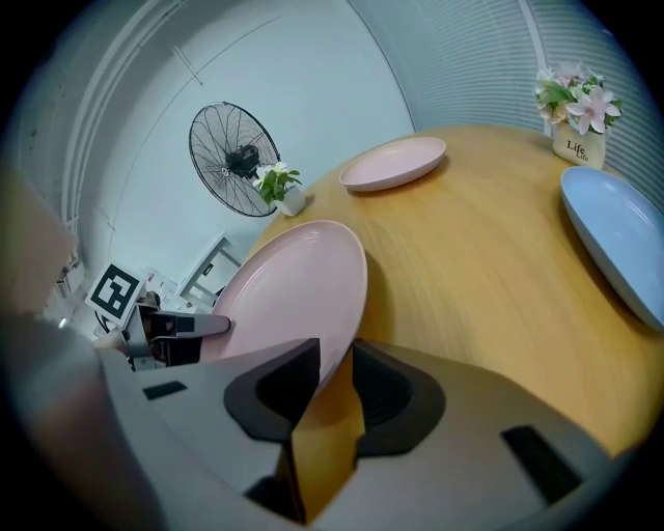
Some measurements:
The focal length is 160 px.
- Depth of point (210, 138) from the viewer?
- 64.7 centimetres
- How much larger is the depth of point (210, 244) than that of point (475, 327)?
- 103.3 centimetres
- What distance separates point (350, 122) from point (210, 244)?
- 156.1 centimetres
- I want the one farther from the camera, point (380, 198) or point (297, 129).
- point (297, 129)
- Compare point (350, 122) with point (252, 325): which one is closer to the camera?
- point (252, 325)
